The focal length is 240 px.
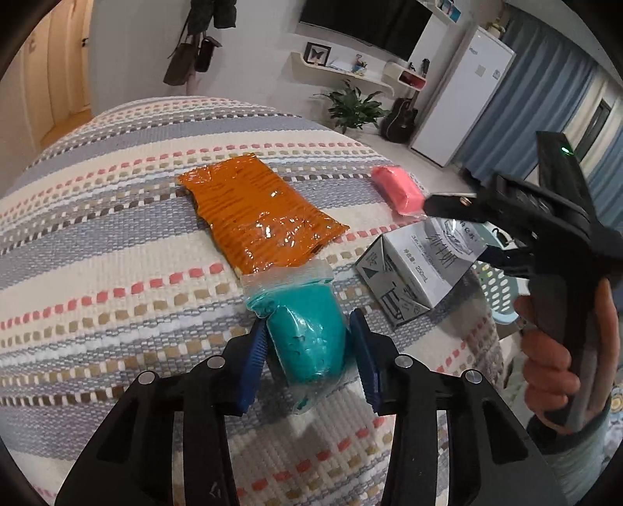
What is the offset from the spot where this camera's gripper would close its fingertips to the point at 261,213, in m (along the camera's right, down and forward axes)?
(-0.032, -0.064, 0.022)

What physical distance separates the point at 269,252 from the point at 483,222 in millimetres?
140

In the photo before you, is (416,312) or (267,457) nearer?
(267,457)

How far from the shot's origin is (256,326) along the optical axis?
0.335 ft

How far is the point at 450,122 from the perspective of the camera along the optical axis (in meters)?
1.847

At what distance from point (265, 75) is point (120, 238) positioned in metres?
1.734

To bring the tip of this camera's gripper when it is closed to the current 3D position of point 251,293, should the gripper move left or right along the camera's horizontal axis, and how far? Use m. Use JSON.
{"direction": "left", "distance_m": 0.027}

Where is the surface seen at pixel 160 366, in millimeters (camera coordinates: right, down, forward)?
(-75, 54, 93)

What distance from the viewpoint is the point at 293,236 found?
15.3 cm

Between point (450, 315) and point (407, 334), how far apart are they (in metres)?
0.055

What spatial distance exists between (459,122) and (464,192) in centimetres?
76.6

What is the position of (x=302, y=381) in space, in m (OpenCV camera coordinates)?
(-0.004, 0.053, 0.093)

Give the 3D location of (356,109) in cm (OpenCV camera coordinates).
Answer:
(32.9, -108.5, 149.9)

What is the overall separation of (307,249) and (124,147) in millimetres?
208

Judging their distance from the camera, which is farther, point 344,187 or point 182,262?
point 344,187

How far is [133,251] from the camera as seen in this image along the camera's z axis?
0.119 meters

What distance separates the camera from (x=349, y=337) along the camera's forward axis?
0.107 meters

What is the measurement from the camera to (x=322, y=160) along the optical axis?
22.7cm

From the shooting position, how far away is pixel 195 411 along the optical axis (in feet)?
0.170

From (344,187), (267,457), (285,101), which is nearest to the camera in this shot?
(267,457)

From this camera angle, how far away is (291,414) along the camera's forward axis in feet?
0.333

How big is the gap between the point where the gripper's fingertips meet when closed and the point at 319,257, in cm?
4.7

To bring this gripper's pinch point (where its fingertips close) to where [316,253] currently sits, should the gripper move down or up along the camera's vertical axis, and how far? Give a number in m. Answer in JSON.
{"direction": "up", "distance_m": 0.038}

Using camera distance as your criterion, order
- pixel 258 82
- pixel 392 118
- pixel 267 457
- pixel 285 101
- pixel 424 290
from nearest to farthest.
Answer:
pixel 267 457, pixel 424 290, pixel 258 82, pixel 285 101, pixel 392 118

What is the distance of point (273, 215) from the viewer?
0.510 ft

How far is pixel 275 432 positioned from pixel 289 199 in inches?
5.88
